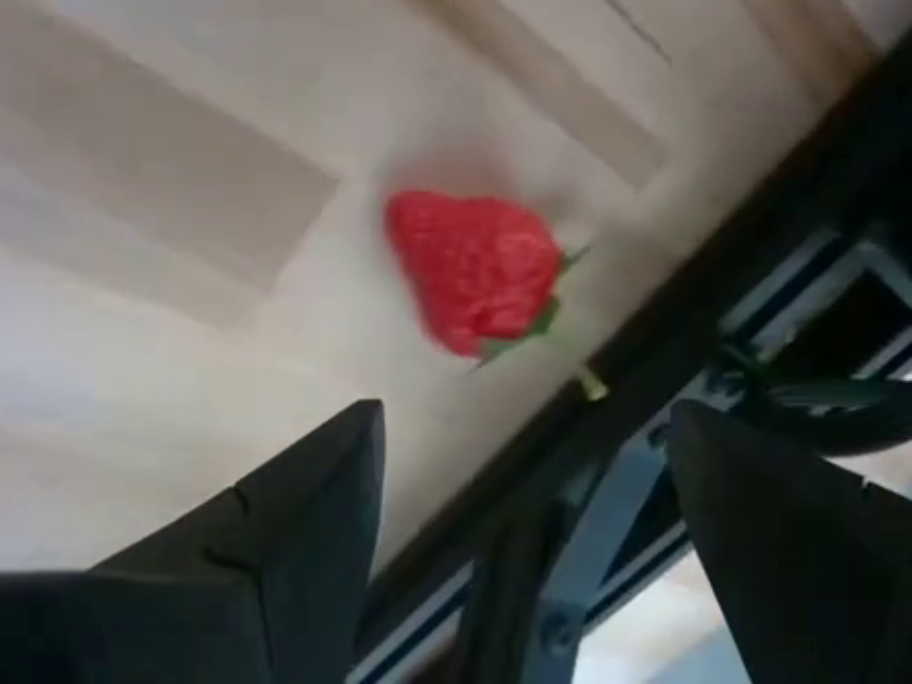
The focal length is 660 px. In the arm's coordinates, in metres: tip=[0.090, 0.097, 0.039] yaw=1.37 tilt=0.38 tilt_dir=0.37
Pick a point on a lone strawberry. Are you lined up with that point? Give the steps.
Lone strawberry: pixel (475, 271)
Where the gripper would land: (511, 343)
Gap right in the picture ~ -0.006 m
Gap up in the picture ~ 0.012 m
Picture right, in the arm's axes = (cos(yaw), sin(yaw)) = (cos(1.37), sin(1.37)) = (0.199, 0.980)
Picture up, in the arm's axes = (-sin(yaw), cos(yaw)) = (-0.980, 0.199)
Move = gap right * picture right + gap up * picture up = -0.006 * (0.199, 0.980) + 0.012 * (-0.980, 0.199) = (-0.013, -0.003) m
New position = tip + move = (0.090, 0.097) + (-0.013, -0.003) = (0.077, 0.094) m
Length of the move = sqrt((-0.013)**2 + (-0.003)**2) = 0.013 m
Lined up (within 0.02 m)? 0.013 < 0.02, so yes
